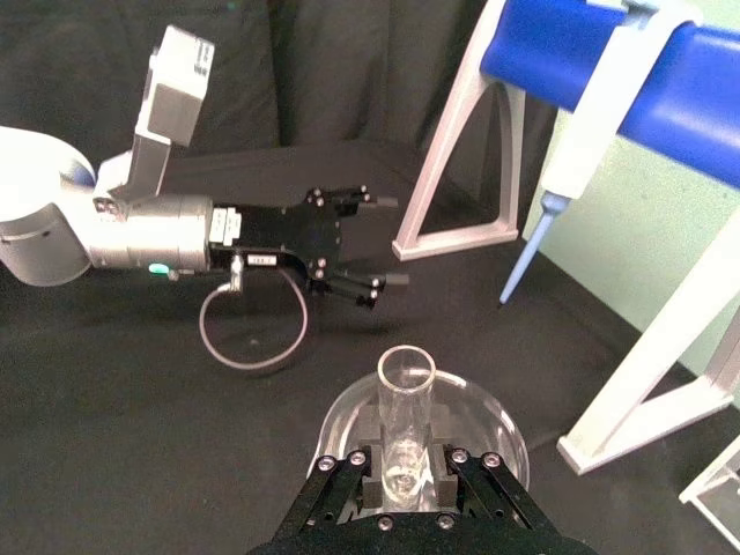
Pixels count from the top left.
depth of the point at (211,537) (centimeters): 28
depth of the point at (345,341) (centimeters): 42
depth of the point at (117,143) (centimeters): 67
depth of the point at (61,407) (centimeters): 35
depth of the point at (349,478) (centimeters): 14
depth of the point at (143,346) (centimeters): 40
